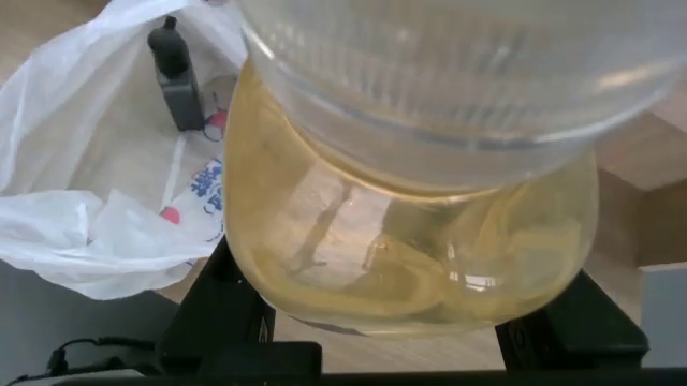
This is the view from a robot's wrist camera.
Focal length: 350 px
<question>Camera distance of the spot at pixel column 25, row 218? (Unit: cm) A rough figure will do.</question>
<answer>Depth: 31 cm.</answer>
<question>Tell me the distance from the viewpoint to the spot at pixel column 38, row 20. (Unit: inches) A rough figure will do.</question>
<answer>Looks like 15 in.</answer>
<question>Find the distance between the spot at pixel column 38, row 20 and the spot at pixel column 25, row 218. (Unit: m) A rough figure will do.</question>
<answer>My estimate is 0.23 m.</answer>
